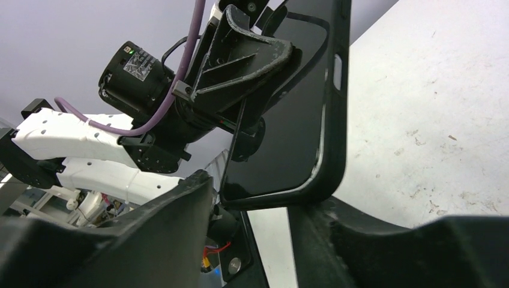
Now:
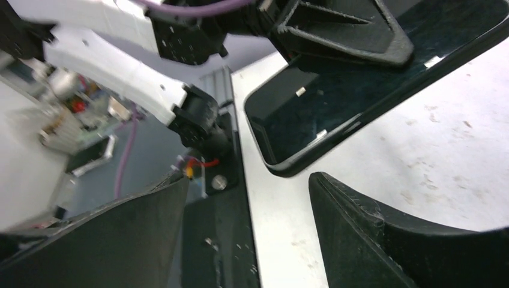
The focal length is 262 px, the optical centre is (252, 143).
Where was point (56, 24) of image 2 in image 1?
[62, 159]
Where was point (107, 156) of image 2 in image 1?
hidden
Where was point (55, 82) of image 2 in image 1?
[84, 206]
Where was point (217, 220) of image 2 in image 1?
out of view
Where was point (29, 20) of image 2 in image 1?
[40, 161]
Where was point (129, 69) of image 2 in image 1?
[127, 178]
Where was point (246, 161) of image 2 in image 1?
[257, 238]
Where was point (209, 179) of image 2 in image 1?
[225, 265]
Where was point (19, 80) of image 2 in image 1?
[59, 212]
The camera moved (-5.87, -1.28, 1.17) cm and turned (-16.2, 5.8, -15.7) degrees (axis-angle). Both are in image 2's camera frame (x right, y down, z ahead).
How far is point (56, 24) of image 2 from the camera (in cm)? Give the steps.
Same point in image 1: (62, 159)
Lens distortion: small
Without the rotation = (62, 159) rotated by (16.2, -5.8, 15.7) degrees = (20, 18)
Shift in x = 20 - 56 = -36 px
Pixels from centre = 20 - 252 = -232 px
Depth = (focal length × move right - pixels from centre × move ahead) / shift = (262 × (-5.87) - (-232) × 1.17) / (-36) = (-1537.94 - (-271.44)) / (-36) = -1266.5 / (-36) = 35.2 cm
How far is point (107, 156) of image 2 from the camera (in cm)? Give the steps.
Same point in image 1: hidden, so can't triangulate
Depth by eye ≈ 71.0 cm
